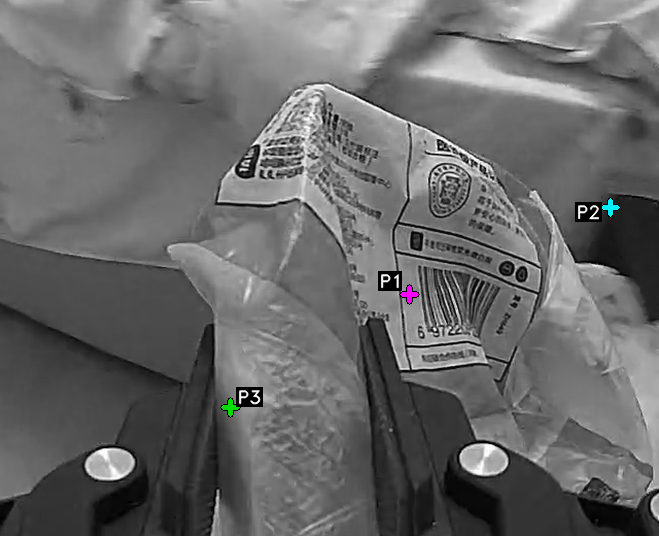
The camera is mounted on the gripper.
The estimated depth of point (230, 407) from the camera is four inches.
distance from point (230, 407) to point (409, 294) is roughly three inches
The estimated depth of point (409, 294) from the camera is six inches.
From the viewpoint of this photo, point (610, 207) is nineteen inches away.
